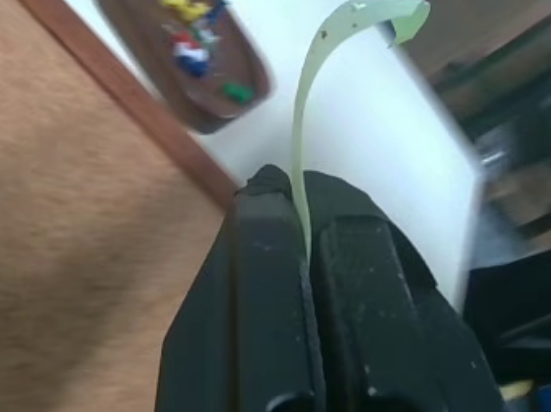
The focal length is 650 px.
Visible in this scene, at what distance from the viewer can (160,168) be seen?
22.4 cm

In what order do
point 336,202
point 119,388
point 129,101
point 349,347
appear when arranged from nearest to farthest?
point 349,347 → point 336,202 → point 119,388 → point 129,101

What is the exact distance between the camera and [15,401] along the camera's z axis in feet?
0.460

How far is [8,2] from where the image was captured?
19.9 cm

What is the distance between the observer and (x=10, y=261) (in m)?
0.155

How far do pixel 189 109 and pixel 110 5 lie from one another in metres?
0.057

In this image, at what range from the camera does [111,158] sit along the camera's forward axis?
0.671 ft

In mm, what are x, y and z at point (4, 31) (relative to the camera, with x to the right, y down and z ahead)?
(-85, -54, 192)

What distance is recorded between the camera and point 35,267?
0.526 feet

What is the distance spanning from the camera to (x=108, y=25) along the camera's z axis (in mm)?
263

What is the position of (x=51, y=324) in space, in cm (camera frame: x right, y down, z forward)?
(-5.4, 2.9, 15.7)

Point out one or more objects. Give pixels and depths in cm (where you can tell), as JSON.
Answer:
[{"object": "green note", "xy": [346, 30]}, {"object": "dark brown tray", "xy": [145, 4], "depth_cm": 27.6}]

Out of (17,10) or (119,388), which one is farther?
(17,10)

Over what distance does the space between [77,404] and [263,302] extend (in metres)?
0.105

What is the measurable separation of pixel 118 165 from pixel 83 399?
7.9 cm

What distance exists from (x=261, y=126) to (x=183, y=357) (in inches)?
10.74

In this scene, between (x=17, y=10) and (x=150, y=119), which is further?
(x=150, y=119)

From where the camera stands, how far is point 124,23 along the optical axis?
264 mm
